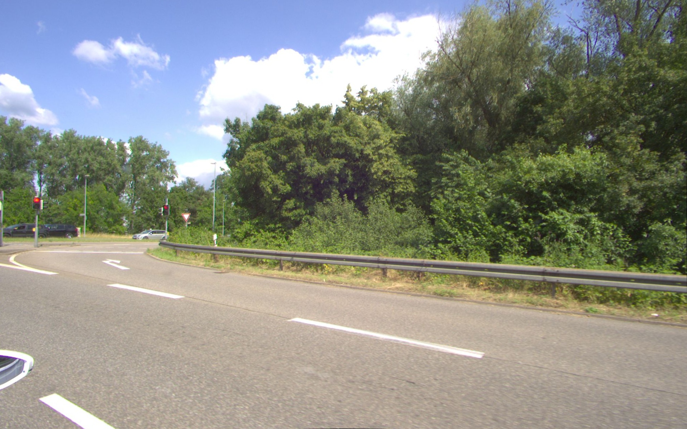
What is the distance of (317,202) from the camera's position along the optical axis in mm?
24403

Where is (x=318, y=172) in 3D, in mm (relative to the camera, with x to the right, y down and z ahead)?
(-1543, -2912, 21826)

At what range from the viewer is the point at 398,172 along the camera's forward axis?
25351mm

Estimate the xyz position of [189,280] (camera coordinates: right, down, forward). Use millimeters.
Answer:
(-4350, 1624, 9912)

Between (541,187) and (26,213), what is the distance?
308 ft

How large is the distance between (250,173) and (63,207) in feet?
247

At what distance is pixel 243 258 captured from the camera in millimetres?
14679

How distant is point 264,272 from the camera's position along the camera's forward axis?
11786 millimetres

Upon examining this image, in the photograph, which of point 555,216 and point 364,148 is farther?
point 364,148

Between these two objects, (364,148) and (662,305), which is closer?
(662,305)

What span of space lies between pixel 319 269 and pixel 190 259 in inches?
274

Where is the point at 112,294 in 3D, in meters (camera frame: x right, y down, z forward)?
(-5.00, 1.53, 7.60)

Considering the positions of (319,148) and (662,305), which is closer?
(662,305)

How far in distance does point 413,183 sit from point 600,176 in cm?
1551

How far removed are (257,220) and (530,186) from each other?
61.9ft

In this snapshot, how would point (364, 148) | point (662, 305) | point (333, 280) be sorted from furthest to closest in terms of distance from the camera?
point (364, 148), point (333, 280), point (662, 305)

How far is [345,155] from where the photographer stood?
2504 centimetres

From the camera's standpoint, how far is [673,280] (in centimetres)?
637

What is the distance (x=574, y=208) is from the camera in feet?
35.4

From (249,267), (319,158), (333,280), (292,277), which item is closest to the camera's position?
(333,280)

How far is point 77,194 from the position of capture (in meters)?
75.6

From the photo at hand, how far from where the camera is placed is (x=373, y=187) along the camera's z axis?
25.3 m

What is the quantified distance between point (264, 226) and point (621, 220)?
64.2ft
